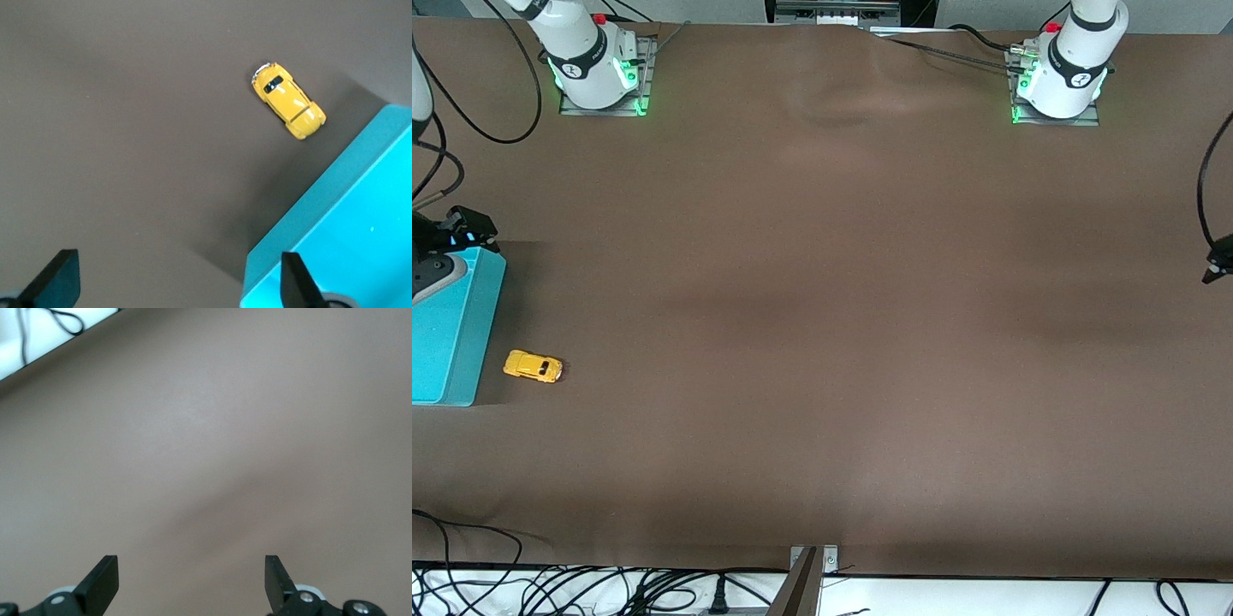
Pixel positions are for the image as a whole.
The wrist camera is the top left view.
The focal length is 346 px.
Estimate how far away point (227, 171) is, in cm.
48.8
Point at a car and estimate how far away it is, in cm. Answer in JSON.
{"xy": [290, 101], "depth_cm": 42.5}
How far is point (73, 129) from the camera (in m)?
0.49
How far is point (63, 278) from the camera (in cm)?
13.4
